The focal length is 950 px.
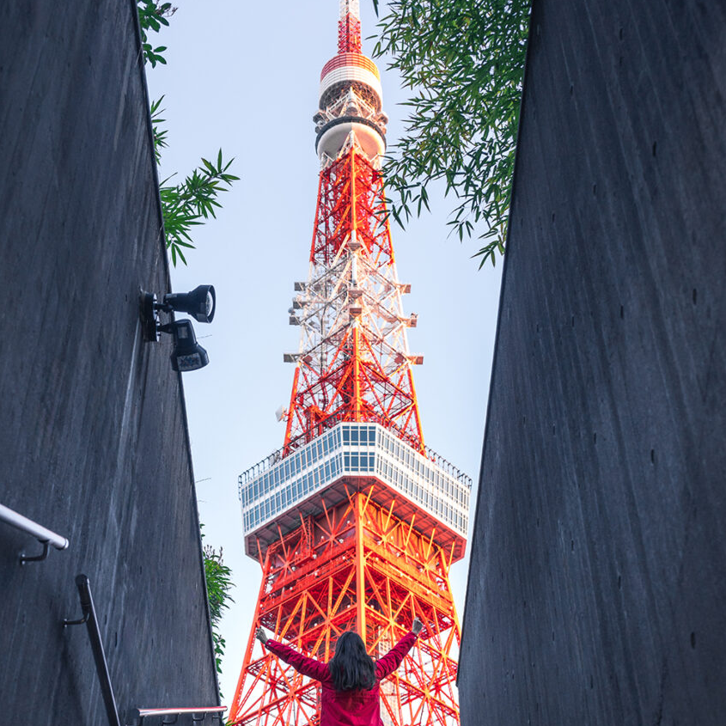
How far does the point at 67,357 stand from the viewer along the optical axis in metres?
3.12

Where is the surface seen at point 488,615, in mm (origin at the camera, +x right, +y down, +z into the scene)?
(803, 1616, 6095)

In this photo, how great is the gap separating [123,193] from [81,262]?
748 millimetres

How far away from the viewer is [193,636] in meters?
6.19

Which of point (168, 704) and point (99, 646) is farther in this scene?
point (168, 704)

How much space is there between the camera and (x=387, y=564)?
4043cm

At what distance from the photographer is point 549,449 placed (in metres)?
3.76

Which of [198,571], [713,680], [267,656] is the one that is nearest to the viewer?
[713,680]

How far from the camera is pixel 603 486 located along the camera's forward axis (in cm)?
286

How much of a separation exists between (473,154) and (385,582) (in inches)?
1369

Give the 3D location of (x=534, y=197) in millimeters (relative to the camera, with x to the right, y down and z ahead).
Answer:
(717, -692, 3944)

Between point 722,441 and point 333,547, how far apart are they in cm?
4026

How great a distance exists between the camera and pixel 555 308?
11.7 feet

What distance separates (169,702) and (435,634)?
35.4 m

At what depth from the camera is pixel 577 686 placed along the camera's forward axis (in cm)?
335

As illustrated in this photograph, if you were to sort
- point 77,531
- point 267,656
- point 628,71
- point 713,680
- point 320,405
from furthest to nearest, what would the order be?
point 320,405 > point 267,656 > point 77,531 > point 628,71 > point 713,680

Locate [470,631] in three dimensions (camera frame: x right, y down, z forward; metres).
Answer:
(0.83, 2.07, 7.35)

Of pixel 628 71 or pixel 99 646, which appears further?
pixel 99 646

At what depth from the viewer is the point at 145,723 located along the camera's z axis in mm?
4545

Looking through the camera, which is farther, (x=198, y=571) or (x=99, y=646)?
(x=198, y=571)

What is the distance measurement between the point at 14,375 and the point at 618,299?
167 centimetres

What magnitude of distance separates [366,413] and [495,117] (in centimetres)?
3858

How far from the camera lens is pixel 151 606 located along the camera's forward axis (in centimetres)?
466
